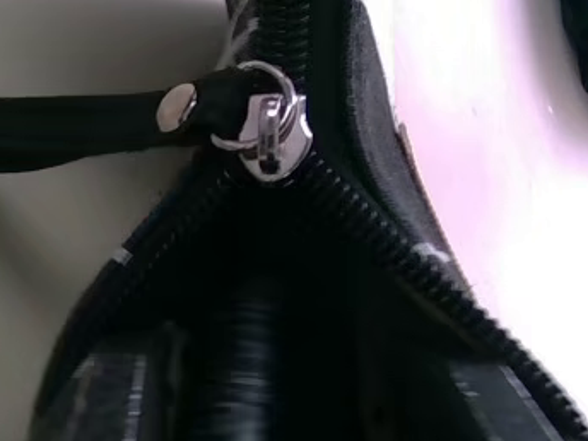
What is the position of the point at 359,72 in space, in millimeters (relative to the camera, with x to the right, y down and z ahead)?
(9, -20, 97)

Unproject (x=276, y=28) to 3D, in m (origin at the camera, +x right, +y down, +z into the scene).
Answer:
(-0.003, -0.026, 0.093)

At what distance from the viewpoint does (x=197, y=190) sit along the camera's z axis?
8.6 cm

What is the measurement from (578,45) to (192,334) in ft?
1.605

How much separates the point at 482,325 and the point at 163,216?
4.1 cm

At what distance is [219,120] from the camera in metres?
0.085

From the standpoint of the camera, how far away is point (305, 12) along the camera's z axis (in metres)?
0.095

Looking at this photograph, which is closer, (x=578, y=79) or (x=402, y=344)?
(x=402, y=344)

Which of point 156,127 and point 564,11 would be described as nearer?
point 156,127

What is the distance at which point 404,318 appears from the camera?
0.262 ft

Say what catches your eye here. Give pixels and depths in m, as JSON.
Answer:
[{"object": "zipper slider", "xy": [265, 132], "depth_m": 0.085}]

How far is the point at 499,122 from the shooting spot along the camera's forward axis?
380mm

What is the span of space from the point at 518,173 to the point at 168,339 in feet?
1.093

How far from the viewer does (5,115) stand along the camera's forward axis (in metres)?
0.101

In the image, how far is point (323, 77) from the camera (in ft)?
0.304

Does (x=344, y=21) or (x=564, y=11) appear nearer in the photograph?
(x=344, y=21)

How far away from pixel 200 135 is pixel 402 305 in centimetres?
3.3

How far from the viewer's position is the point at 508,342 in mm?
76
